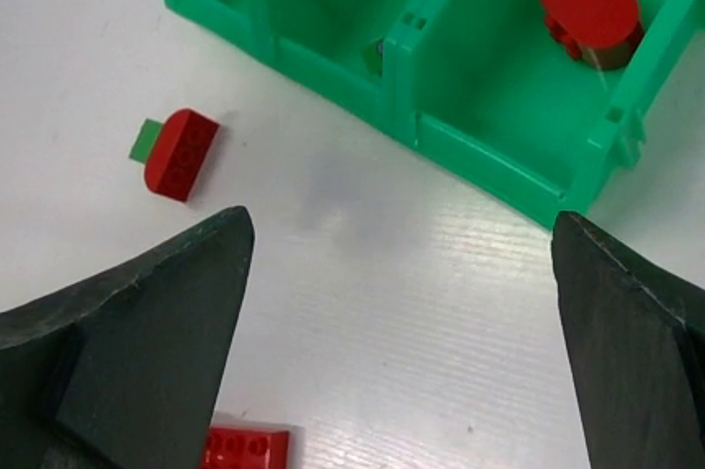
The red-and-green lego at x=177, y=152 width? (Unit: mm)
48 millimetres
Which sits further from the lens, the red-and-green lego at x=177, y=152 or the red lego at x=589, y=7?
the red-and-green lego
Based on this photo, what's the distance between the red lego at x=589, y=7 and the red-and-green lego at x=177, y=152? (Unit: mm)
286 millimetres
